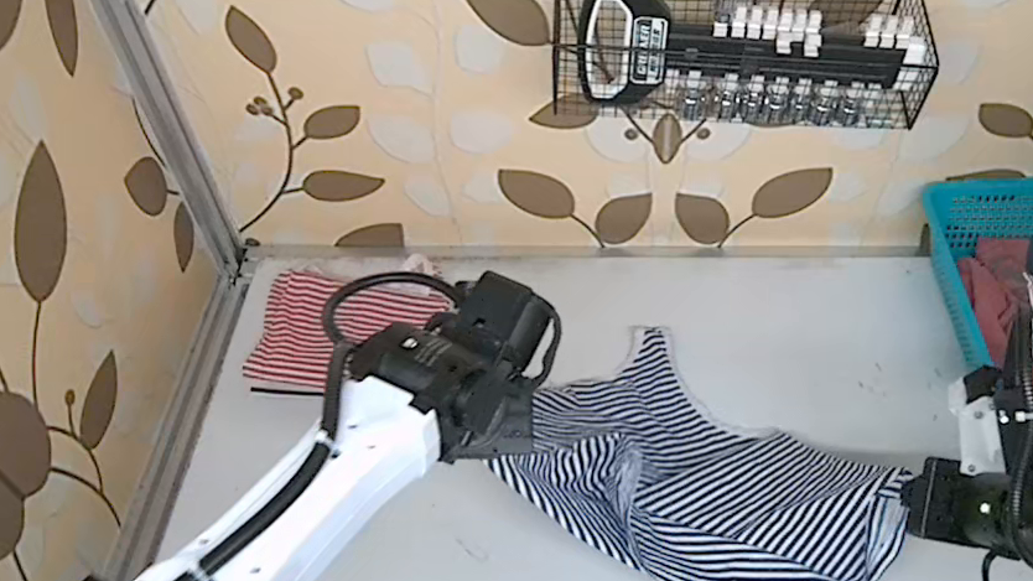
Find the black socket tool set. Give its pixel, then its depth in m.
(751, 63), 0.848 m
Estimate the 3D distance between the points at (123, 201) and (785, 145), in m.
0.784
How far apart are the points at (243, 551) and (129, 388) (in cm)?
65.8
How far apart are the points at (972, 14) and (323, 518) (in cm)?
87.6
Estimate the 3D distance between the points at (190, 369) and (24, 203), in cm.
36.6
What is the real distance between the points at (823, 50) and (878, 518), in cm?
43.3
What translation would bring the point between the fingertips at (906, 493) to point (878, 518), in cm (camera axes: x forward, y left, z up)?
1.1, 2.1, -2.5
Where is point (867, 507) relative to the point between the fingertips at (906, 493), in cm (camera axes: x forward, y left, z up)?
1.8, 3.0, -1.6
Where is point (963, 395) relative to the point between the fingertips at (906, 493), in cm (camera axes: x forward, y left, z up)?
-6.5, -2.7, 9.3
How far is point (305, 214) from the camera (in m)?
1.214
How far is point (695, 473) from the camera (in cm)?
96.6
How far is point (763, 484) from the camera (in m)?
0.955
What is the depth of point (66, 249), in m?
0.919
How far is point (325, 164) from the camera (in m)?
1.148
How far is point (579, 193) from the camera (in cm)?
119.1
